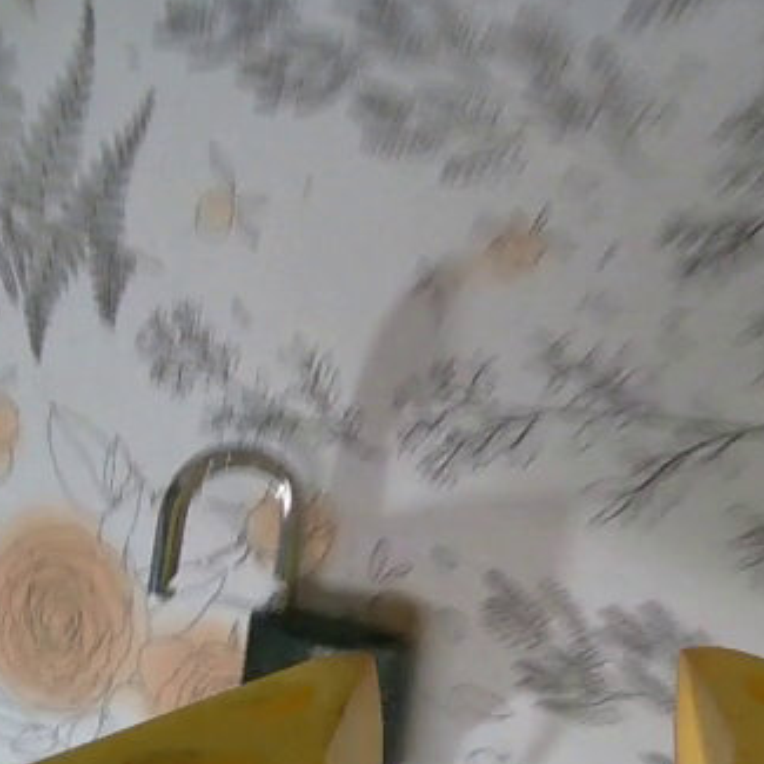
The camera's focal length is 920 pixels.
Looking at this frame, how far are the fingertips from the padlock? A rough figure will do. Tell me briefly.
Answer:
90 mm from the fingertips.
